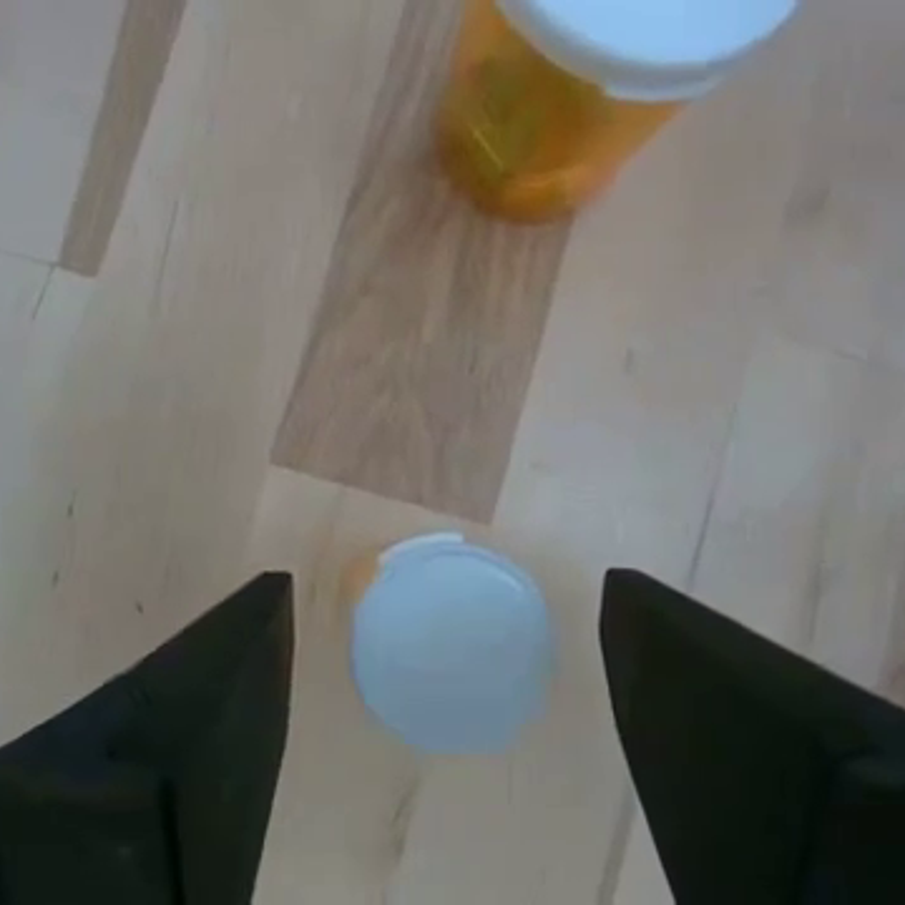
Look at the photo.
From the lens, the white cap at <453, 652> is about 0.10 metres away.
